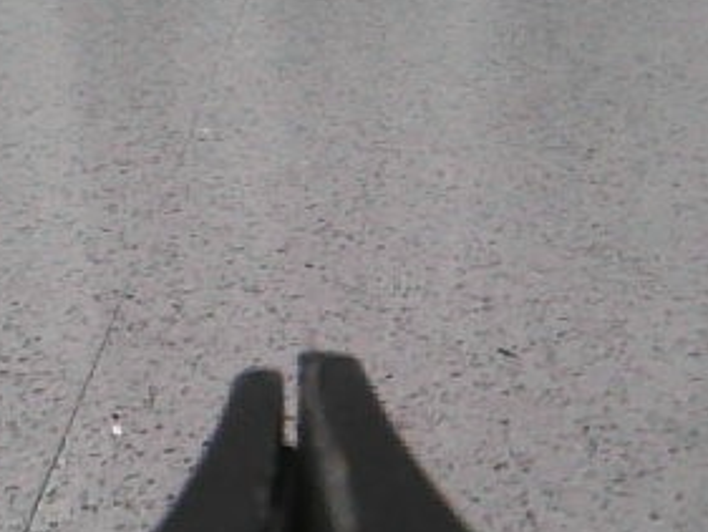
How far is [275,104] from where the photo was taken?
550 millimetres

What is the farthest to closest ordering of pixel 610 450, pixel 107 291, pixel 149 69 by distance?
pixel 149 69
pixel 107 291
pixel 610 450

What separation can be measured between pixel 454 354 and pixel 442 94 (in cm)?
20.8

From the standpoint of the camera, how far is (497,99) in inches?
21.91

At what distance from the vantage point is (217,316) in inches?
15.71

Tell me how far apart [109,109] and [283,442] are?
46.4 cm

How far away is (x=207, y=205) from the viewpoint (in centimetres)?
46.6

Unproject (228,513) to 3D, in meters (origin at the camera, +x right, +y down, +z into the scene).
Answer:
(-0.009, 0.017, 0.089)

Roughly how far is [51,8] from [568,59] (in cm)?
28.2

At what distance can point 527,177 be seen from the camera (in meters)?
0.488

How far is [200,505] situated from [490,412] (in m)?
0.275

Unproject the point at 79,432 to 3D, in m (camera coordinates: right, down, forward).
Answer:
(-0.076, 0.046, 0.348)

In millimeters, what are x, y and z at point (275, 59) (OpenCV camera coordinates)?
(-38, -101, 601)

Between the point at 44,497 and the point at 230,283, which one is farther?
the point at 230,283

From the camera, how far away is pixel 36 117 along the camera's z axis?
539 mm

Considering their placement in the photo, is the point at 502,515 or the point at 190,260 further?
the point at 190,260

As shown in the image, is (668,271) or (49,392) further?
(668,271)

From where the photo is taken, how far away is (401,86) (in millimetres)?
568

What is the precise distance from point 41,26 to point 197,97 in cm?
13.6

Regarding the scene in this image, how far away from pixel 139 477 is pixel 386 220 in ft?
0.520

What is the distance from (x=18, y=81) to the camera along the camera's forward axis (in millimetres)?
575

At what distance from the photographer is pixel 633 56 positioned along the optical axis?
0.604 m

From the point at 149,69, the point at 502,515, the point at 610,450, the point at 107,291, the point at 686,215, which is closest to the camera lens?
the point at 502,515
